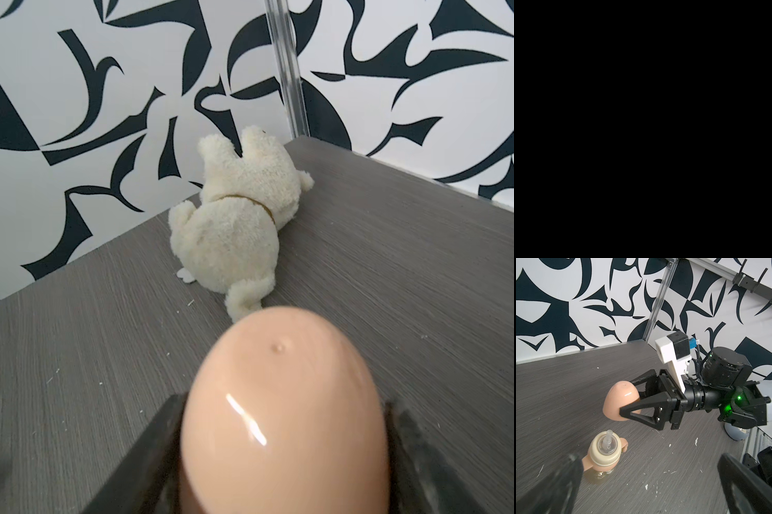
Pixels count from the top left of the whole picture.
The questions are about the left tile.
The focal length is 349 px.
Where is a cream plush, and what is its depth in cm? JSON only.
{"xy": [243, 224], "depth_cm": 38.8}
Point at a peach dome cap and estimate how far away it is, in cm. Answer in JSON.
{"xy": [280, 412], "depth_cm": 6.9}
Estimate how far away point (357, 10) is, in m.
0.546
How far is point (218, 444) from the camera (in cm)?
6.9
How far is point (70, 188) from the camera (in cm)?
59.7
